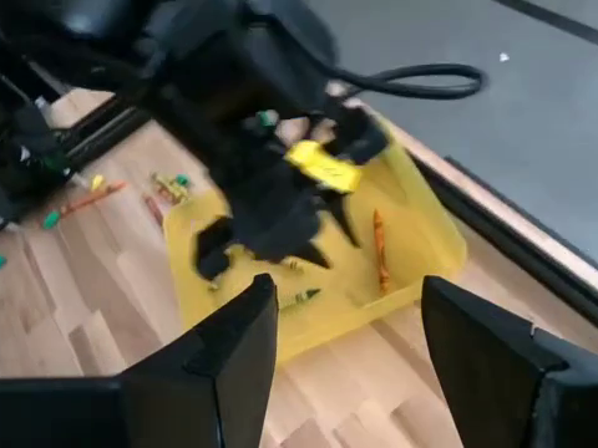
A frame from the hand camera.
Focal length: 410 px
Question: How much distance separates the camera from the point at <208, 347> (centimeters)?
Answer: 7cm.

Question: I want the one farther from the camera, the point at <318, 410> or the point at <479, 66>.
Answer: The point at <479, 66>.

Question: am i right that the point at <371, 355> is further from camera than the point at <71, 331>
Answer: No.

